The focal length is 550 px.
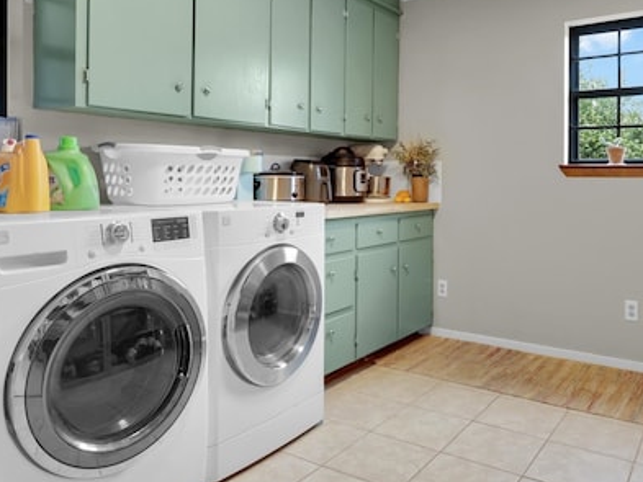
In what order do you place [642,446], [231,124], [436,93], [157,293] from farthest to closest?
[436,93] → [231,124] → [642,446] → [157,293]

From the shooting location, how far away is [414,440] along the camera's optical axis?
2363mm

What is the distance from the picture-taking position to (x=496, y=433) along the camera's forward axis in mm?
2383

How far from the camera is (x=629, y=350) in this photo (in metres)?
3.04

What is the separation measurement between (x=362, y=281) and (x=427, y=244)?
31.0 inches

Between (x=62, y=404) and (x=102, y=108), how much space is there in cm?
114

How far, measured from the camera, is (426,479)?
207 centimetres

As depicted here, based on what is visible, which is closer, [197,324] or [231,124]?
[197,324]

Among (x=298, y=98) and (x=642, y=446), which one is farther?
(x=298, y=98)

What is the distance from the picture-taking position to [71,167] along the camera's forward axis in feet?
6.45

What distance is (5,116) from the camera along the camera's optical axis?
2.25 metres

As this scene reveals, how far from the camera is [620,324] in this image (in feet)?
10.00

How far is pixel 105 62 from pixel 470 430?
6.97 ft

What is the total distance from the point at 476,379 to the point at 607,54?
6.66 ft

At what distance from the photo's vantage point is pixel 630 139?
9.83 ft

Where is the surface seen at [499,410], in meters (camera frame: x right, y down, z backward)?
(0.84, 0.79, -2.60)

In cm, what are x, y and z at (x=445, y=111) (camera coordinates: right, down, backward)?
(85, -88, -360)

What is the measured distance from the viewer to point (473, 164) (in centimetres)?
350

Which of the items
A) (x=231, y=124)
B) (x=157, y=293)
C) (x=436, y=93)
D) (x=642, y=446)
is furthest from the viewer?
(x=436, y=93)

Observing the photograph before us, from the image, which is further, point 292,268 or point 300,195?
point 300,195

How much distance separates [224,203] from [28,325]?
3.24 feet

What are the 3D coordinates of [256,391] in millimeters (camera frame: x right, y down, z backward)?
(-235, 557, -2184)

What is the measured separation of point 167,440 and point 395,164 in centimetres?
253
